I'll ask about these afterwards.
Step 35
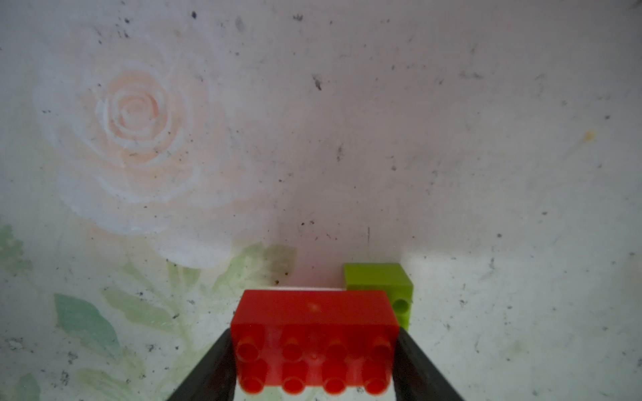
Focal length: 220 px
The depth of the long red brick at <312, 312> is 0.09 m.
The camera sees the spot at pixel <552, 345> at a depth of 0.13 m.
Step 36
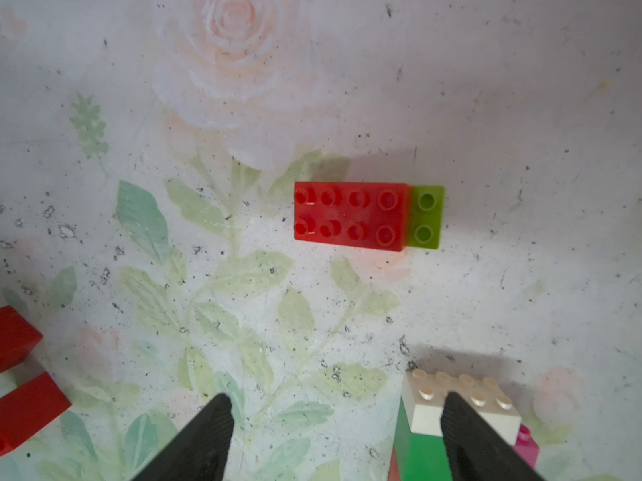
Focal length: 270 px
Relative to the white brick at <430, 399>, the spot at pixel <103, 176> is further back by 0.03 m.
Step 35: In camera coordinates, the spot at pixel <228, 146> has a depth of 0.11 m.
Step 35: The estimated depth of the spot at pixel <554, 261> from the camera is 0.12 m.
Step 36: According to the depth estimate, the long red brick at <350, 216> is 0.14 m from the camera.
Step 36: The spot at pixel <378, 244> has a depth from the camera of 0.14 m.
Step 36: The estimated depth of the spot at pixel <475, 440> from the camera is 0.07 m.
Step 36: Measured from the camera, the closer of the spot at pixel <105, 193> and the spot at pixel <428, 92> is the spot at pixel <428, 92>.
